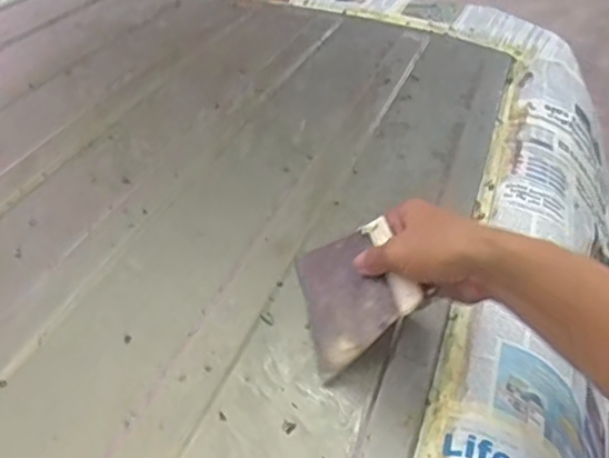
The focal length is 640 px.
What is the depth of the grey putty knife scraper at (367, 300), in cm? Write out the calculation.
Edge pixels: (314, 346), (424, 291)
Real size ≈ 10.3 cm
Size in pixels = √((424 − 314)² + (346 − 291)²) = 123 px
Distance from the camera = focal length × real size ÷ size in pixels = 640 × 10.3 ÷ 123 = 53.6 cm
